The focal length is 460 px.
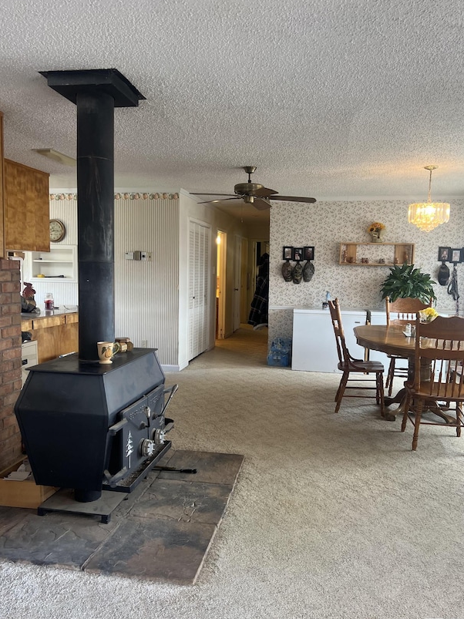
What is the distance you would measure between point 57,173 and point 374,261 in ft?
13.6

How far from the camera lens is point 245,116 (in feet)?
9.77

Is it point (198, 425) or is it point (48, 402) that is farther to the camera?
point (198, 425)

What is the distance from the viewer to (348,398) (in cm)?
479

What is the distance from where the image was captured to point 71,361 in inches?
97.4

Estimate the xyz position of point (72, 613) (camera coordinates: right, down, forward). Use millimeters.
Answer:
(-620, 1185, 1789)

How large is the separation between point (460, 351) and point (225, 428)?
1908mm

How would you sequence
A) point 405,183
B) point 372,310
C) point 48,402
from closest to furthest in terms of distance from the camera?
point 48,402 → point 405,183 → point 372,310

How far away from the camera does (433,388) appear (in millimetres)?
3426

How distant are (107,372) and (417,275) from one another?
4.74 m

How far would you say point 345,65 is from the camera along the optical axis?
218 cm

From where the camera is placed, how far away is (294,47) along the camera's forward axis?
2009 millimetres

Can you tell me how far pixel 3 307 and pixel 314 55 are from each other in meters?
2.32

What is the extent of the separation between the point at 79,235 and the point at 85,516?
1.51m

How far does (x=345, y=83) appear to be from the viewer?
241 cm

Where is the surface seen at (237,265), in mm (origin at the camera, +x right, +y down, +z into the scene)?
(123, -932, 9663)

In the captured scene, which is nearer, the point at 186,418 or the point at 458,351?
the point at 458,351

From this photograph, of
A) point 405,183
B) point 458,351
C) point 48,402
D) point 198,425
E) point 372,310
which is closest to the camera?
point 48,402

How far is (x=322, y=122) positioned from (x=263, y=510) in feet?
8.10

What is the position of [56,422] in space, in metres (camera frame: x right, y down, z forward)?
(-0.87, 0.56, 2.26)

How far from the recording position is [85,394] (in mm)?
2234

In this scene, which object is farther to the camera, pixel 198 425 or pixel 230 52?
pixel 198 425

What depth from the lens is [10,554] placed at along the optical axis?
6.98 ft
